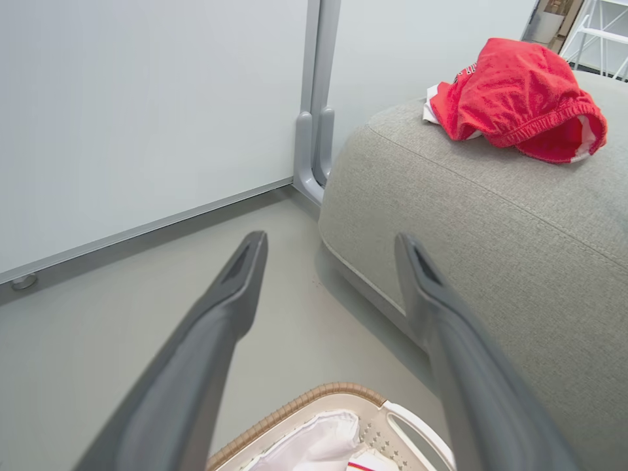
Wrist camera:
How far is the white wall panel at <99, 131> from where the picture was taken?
approx. 0.465 m

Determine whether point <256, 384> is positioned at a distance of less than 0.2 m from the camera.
no

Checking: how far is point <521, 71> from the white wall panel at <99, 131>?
approx. 0.558 m

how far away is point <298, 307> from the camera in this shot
approx. 0.594 m

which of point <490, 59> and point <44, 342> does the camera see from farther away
point <44, 342>

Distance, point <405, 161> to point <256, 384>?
approx. 0.386 m

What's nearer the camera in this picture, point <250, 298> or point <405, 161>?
point <250, 298>

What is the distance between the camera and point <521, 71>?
approx. 0.324 m

